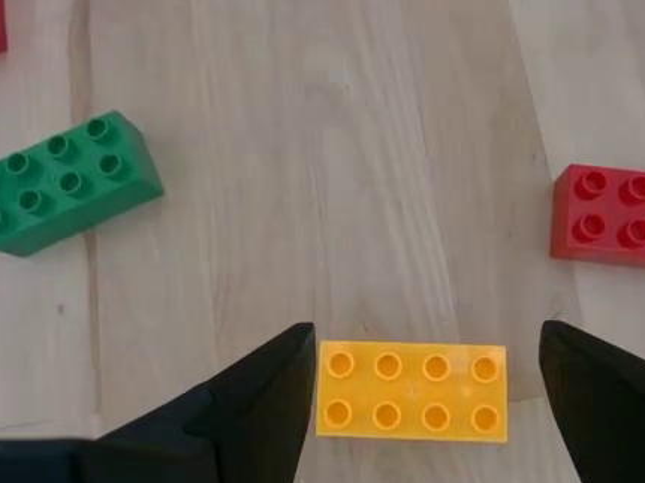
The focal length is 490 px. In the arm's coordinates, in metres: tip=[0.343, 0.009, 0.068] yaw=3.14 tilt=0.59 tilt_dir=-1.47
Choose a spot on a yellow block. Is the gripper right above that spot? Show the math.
Yellow block: at (401, 391)
Going straight down, the gripper lands at: (420, 350)
Offset right in the picture ~ -0.006 m
Offset up in the picture ~ -0.013 m
Picture right, in the arm's axes = (cos(yaw), sin(yaw)) = (cos(3.14), sin(3.14)) = (-1.000, 0.002)
Picture up, in the arm's axes = (-sin(yaw), cos(yaw)) = (-0.002, -1.000)
Move = offset right * picture right + offset up * picture up = -0.006 * (-1.000, 0.002) + (-0.013) * (-0.002, -1.000) = (0.006, 0.013) m
New position = tip + move = (0.343, 0.009) + (0.006, 0.013) = (0.349, 0.022) m
Distance to move = sqrt(0.006**2 + 0.013**2) = 0.014 m
Lined up (within 0.02 m)? 0.014 < 0.02, so yes
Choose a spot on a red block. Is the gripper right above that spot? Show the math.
Red block: at (641, 219)
Going straight down, the gripper lands at: (420, 350)
Offset right in the picture ~ 0.077 m
Offset up in the picture ~ 0.044 m
Picture right, in the arm's axes = (cos(yaw), sin(yaw)) = (cos(3.14), sin(3.14)) = (-1.000, 0.002)
Picture up, in the arm's axes = (-sin(yaw), cos(yaw)) = (-0.002, -1.000)
Move = offset right * picture right + offset up * picture up = 0.077 * (-1.000, 0.002) + 0.044 * (-0.002, -1.000) = (-0.077, -0.044) m
New position = tip + move = (0.343, 0.009) + (-0.077, -0.044) = (0.266, -0.035) m
Distance to move = sqrt((-0.077)**2 + (-0.044)**2) = 0.089 m
Lined up (within 0.02 m)? 0.089 >= 0.02, so no
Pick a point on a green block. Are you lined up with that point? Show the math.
Green block: at (83, 175)
Going straight down, the gripper lands at: (420, 350)
Offset right in the picture ~ -0.123 m
Offset up in the picture ~ 0.064 m
Picture right, in the arm's axes = (cos(yaw), sin(yaw)) = (cos(3.14), sin(3.14)) = (-1.000, 0.002)
Picture up, in the arm's axes = (-sin(yaw), cos(yaw)) = (-0.002, -1.000)
Move = offset right * picture right + offset up * picture up = -0.123 * (-1.000, 0.002) + 0.064 * (-0.002, -1.000) = (0.123, -0.064) m
New position = tip + move = (0.343, 0.009) + (0.123, -0.064) = (0.466, -0.055) m
Distance to move = sqrt(0.123**2 + (-0.064)**2) = 0.139 m
Lined up (within 0.02 m)? 0.139 >= 0.02, so no
